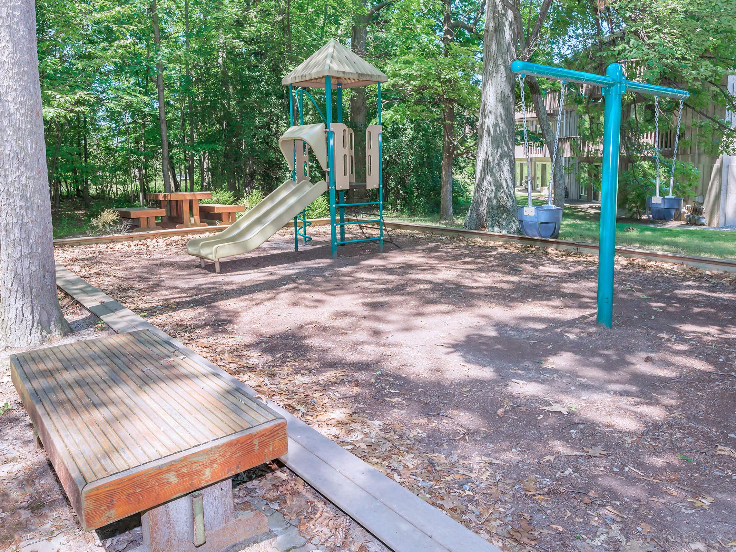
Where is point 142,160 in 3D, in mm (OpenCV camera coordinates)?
(-7706, -3959, 19648)

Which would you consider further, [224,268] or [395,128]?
[395,128]

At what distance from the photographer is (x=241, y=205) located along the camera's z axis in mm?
14401

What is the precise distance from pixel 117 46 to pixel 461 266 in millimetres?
9893

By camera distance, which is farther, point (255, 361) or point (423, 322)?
point (423, 322)

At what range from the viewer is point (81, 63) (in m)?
12.0

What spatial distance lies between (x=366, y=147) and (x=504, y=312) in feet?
16.8

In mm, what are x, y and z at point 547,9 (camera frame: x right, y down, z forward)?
(3877, -5784, 12701)

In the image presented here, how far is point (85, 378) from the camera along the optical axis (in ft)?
9.09

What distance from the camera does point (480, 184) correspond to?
12.4 meters

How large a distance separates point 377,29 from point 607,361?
54.1 feet

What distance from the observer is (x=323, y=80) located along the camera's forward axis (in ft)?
35.6

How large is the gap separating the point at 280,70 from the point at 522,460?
17.3 metres

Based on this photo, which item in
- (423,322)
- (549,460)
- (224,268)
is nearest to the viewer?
(549,460)

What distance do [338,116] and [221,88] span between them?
9.27m

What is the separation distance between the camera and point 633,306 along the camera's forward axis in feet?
20.9

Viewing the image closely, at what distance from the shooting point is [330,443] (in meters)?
3.11

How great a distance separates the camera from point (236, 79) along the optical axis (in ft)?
60.0

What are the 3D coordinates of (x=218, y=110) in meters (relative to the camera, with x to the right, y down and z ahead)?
(-4.87, -5.42, 18.84)

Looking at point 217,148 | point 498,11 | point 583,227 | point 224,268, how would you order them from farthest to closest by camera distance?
point 217,148, point 583,227, point 498,11, point 224,268

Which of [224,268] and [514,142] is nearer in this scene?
[224,268]

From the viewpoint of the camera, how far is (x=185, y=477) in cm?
207

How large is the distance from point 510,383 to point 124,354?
262cm
